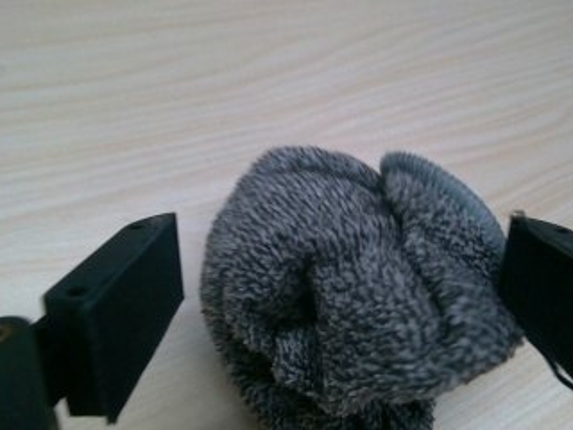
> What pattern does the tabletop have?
Pale wood grain
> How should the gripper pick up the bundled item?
Close the jaws gently on both sides of the soft bundle and lift it straight up.
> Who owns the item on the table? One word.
Unknown
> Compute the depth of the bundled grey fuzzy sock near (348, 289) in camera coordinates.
approximately 83 mm
